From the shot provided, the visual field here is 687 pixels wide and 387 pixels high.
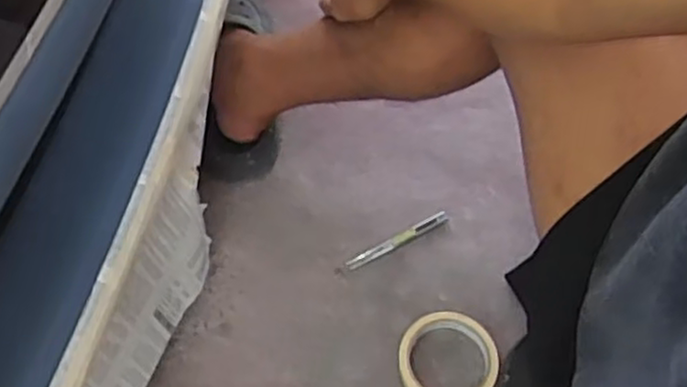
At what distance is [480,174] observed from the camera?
84.8 centimetres

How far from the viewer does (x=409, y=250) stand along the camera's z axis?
2.614 ft

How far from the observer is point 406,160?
874mm

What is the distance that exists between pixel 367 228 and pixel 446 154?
141mm

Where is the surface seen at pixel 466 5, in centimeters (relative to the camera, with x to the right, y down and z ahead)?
(9.4, -14.4, 55.2)

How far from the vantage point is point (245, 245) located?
0.813 m

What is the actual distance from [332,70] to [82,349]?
1.214 feet

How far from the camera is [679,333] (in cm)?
34.8

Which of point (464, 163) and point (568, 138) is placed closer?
point (568, 138)

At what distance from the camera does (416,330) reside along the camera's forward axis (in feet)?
2.415

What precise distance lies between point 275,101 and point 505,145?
28.3 centimetres

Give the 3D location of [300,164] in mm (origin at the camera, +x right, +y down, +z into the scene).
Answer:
(-51, -35, 869)

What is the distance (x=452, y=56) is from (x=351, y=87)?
4.52 inches

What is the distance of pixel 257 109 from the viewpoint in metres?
0.811

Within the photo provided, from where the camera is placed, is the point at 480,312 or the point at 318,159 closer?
the point at 480,312

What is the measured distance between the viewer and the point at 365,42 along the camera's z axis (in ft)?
2.296

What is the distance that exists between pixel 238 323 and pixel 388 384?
0.568ft

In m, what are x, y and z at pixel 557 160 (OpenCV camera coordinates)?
(0.178, -0.028, 0.604)

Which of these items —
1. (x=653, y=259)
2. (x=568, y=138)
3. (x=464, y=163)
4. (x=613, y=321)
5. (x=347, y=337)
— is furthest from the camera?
(x=464, y=163)

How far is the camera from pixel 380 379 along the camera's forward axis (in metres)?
0.725

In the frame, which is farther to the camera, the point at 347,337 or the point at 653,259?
the point at 347,337

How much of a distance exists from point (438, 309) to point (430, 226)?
4.03 inches

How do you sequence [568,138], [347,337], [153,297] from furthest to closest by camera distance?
[347,337] > [153,297] > [568,138]
